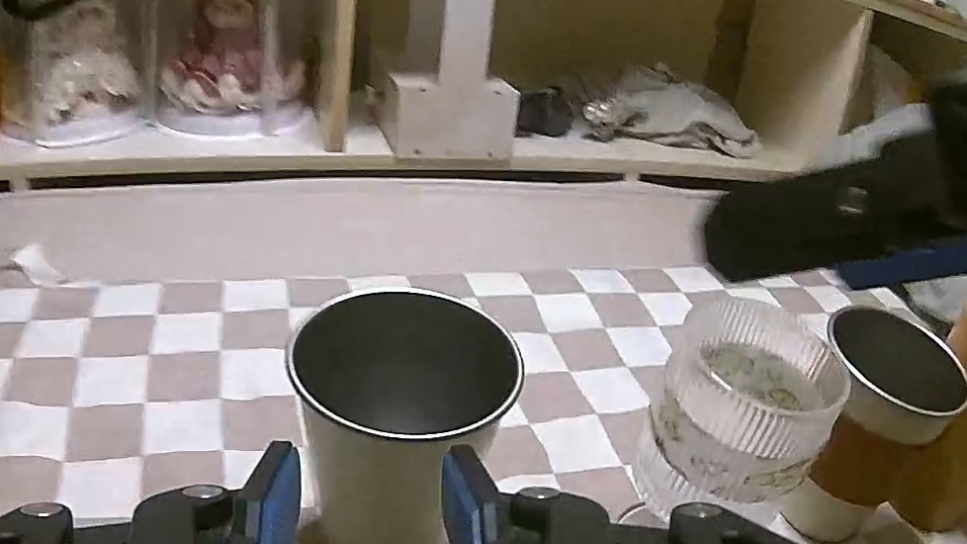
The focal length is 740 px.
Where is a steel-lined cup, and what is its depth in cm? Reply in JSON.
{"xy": [398, 377], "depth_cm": 29.6}
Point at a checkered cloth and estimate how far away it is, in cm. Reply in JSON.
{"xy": [85, 395], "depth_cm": 36.7}
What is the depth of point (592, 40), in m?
0.997
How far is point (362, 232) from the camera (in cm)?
63.7
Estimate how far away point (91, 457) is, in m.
0.332
